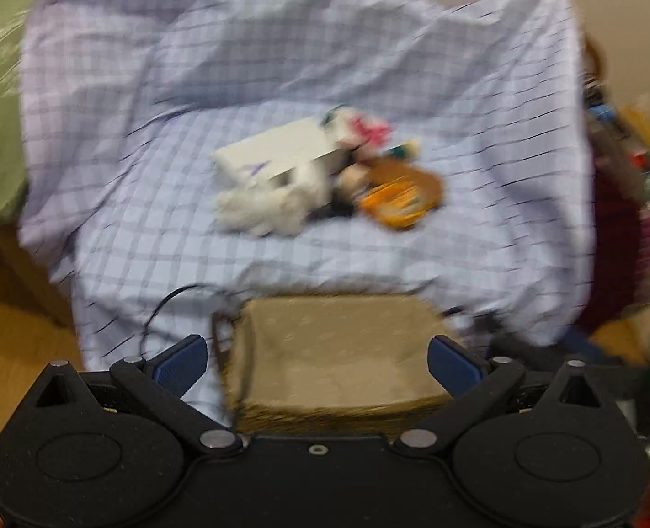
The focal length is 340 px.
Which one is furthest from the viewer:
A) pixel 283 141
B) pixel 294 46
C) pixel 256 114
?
pixel 256 114

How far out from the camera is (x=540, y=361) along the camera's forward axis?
165 mm

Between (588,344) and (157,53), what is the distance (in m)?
0.774

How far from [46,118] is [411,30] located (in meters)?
0.615

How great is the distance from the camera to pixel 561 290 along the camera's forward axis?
43.7 centimetres

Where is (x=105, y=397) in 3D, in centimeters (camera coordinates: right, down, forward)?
(-6.3, 3.9, 7.7)

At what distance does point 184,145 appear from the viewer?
20.01 inches

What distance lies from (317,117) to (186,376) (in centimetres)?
59.4

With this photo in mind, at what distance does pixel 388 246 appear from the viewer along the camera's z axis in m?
0.435

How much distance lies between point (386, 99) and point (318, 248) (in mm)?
367

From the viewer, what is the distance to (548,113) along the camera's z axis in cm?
43.2

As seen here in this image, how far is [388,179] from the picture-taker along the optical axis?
50.3 cm

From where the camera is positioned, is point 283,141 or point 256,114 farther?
point 256,114

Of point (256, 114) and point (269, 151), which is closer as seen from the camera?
point (269, 151)

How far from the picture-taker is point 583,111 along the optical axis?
0.411m

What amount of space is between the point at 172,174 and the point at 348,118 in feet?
0.903

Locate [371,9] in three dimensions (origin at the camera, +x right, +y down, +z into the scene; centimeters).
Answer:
(8.6, -45.5, 48.4)

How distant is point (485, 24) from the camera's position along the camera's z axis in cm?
45.3

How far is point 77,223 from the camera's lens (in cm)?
38.0

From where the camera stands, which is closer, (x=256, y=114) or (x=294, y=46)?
(x=294, y=46)

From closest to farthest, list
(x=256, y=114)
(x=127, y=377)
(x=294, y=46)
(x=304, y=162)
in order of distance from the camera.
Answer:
(x=127, y=377), (x=304, y=162), (x=294, y=46), (x=256, y=114)

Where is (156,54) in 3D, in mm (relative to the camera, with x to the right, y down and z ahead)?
(-321, -399, 501)

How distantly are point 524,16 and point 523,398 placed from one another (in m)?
0.735
